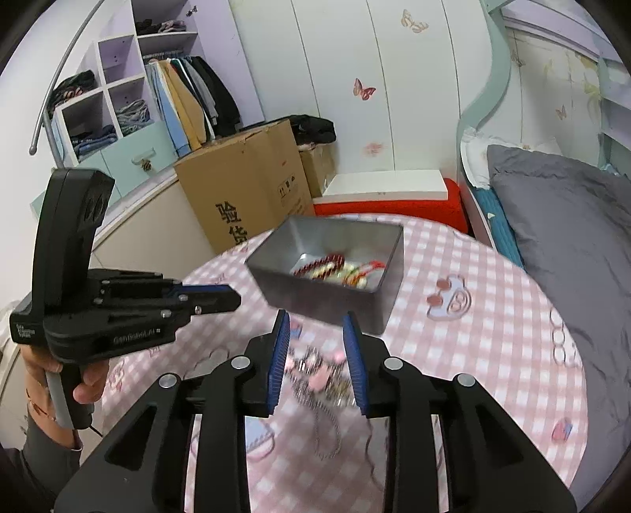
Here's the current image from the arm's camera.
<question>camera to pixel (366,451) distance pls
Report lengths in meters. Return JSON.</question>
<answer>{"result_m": 0.137}</answer>
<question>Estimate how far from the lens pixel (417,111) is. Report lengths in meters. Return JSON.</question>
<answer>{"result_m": 1.037}</answer>
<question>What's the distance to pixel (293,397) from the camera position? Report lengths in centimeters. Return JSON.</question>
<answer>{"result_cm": 18.8}</answer>
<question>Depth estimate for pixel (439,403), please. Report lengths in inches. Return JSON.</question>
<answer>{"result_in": 2.3}</answer>
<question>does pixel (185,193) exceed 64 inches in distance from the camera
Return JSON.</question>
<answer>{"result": false}</answer>
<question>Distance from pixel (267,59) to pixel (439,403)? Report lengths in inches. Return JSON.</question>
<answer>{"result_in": 61.5}</answer>
